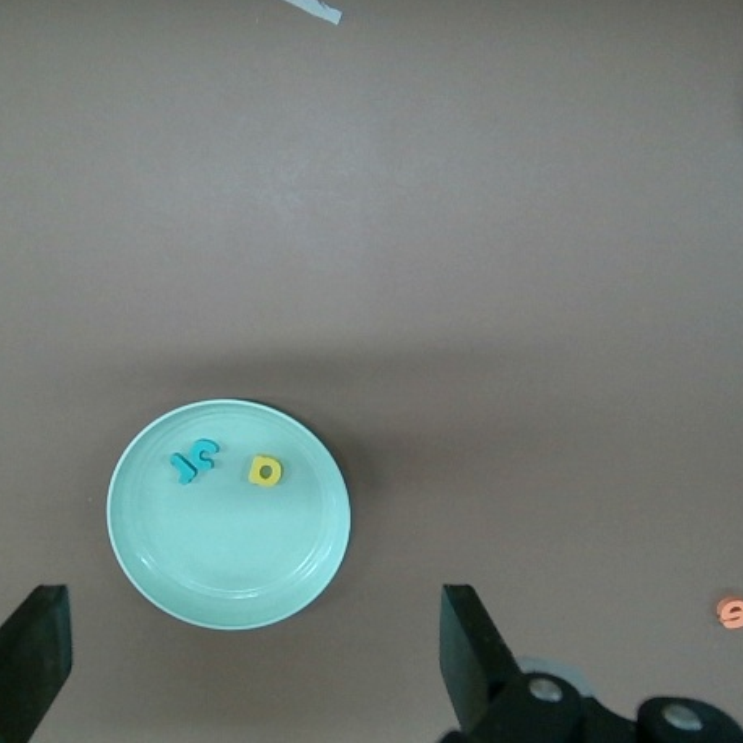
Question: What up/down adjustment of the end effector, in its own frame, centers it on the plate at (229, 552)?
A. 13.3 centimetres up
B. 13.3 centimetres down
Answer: B.

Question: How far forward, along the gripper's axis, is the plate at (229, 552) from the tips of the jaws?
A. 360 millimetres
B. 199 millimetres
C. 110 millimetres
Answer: A.

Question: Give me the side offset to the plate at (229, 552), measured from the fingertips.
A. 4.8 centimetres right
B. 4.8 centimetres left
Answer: B.

